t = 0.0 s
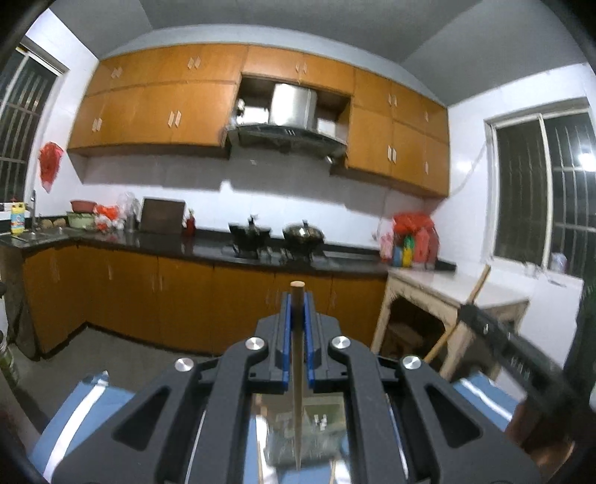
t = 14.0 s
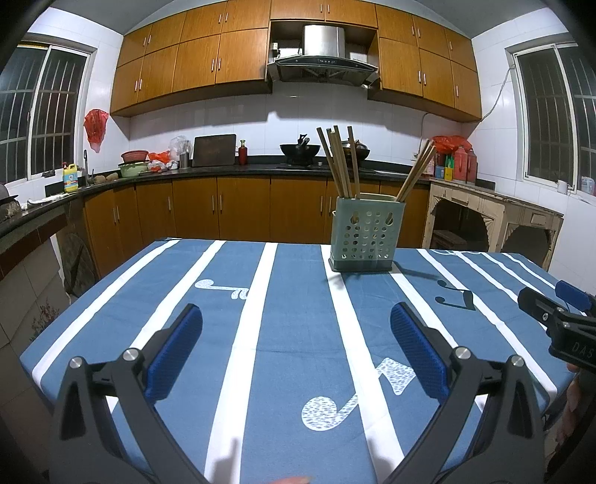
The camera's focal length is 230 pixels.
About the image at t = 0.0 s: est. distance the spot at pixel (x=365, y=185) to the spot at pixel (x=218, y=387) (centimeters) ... 221
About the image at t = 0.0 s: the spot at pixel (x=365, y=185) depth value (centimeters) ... 207
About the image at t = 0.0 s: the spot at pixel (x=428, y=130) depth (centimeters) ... 173
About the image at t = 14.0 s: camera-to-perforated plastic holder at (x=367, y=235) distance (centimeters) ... 42
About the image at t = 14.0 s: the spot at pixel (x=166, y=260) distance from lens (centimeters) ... 44
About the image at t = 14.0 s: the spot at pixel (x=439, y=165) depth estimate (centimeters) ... 185
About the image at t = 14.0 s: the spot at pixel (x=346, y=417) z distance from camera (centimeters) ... 16
